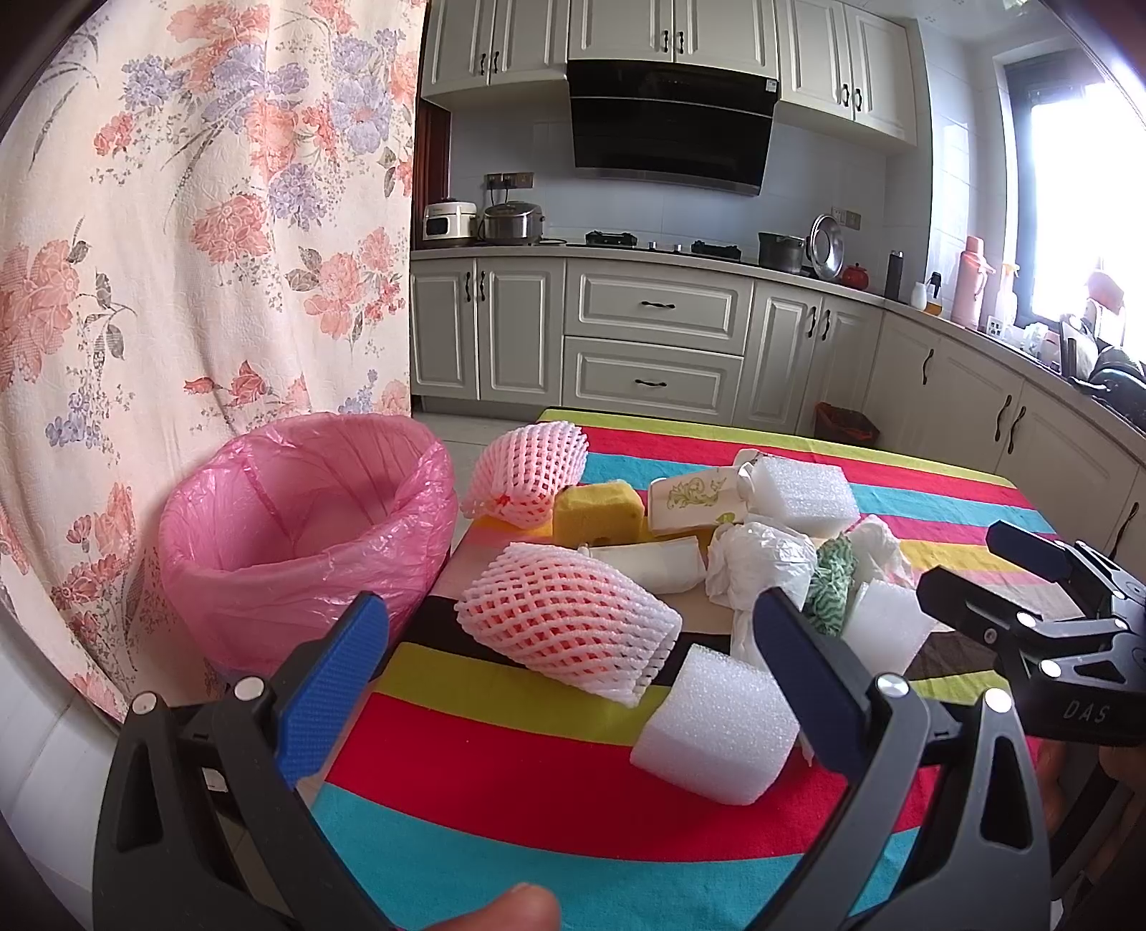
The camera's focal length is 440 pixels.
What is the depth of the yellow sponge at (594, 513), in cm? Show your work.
Physical size ≈ 6.7 cm
Edges: (553, 516), (644, 510)
Apparent size = √((644 − 553)² + (516 − 510)²) = 91 px
Distance from the camera = focal length × physical size ÷ apparent size = 440 × 6.7 ÷ 91 = 32.4 cm
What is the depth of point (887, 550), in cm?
28.5
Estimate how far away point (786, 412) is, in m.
1.71
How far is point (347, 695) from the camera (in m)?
0.08
